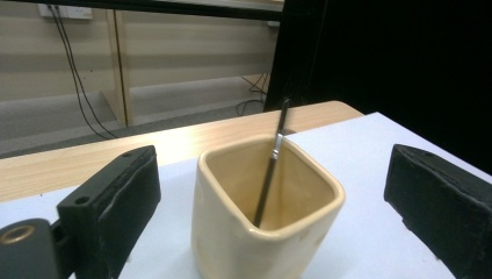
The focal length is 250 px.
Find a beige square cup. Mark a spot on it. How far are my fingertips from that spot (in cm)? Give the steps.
Where the fingertips would meet: pixel (268, 156), depth ≈ 11.4 cm
Beige square cup: pixel (241, 251), depth ≈ 13.8 cm
Ahead = object depth - fingertip depth = 13.8 - 11.4 = 2.4 cm
Right of the fingertips ≈ -1.2 cm
Down from the fingertips ≈ 5.4 cm
Total distance = √(ahead² + right² + down²) = √(2.4² + (-1.2)² + 5.4²) = 6.0 cm
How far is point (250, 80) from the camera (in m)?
1.971
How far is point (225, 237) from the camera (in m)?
0.146
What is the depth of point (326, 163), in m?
0.370
